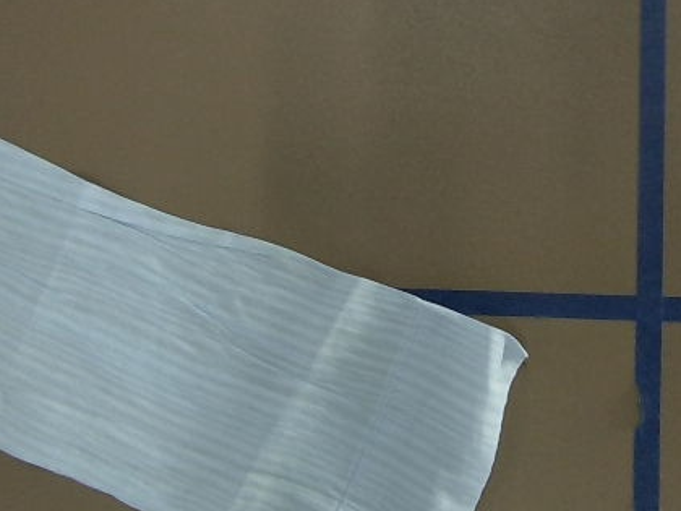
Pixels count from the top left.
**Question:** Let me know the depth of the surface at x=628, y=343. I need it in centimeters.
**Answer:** Measured from the camera, the surface at x=628, y=343 is 29.1 centimeters away.

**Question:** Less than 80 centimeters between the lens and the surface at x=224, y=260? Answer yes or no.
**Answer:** Yes

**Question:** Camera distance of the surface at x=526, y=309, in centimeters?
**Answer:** The distance from the camera to the surface at x=526, y=309 is 29.9 centimeters.

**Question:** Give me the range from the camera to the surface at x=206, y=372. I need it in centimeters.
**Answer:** The camera is separated from the surface at x=206, y=372 by 31.8 centimeters.

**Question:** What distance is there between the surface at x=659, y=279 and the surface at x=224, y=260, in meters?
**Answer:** The estimated distance from the surface at x=224, y=260 to the surface at x=659, y=279 is 0.178 meters.

